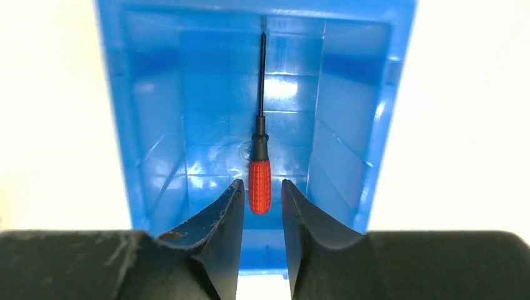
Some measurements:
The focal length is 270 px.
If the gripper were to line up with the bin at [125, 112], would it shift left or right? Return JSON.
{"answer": "left"}

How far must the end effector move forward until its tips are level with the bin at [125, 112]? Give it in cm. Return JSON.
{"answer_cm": 2.1}

